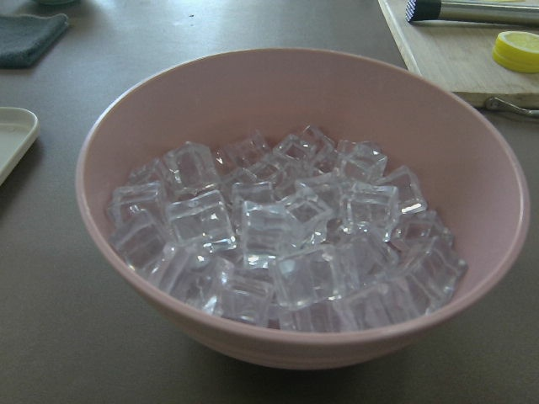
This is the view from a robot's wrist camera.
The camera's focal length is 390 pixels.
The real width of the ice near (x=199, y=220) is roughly 2.7 centimeters.
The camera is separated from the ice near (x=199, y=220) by 18.7 centimeters.
